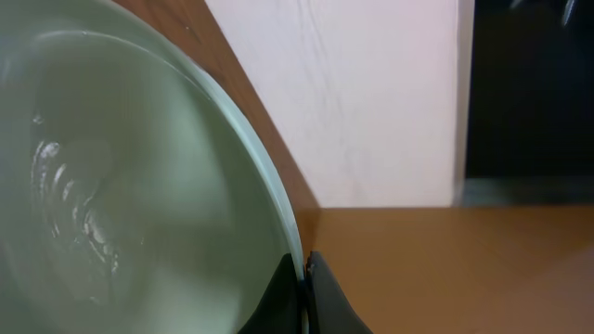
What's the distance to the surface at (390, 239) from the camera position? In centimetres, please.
roughly 75 centimetres

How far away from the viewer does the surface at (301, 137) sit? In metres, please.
roughly 0.68 metres

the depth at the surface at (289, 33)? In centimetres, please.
roughly 48 centimetres

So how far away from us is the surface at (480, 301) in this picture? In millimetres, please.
roughly 601 millimetres

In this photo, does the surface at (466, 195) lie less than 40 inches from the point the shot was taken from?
yes

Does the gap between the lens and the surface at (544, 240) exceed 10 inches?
yes

